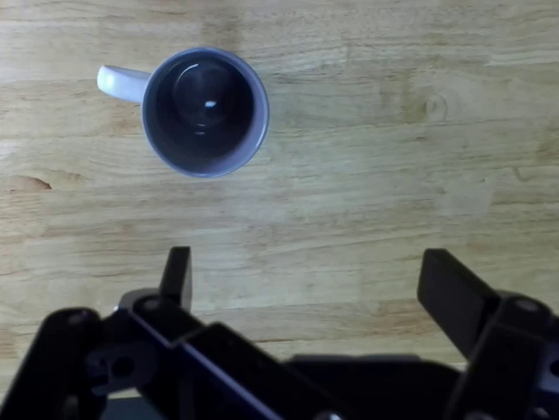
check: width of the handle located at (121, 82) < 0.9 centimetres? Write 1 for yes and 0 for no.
0
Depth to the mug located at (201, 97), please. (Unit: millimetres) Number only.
396
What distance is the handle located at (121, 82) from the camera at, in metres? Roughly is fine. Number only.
0.29
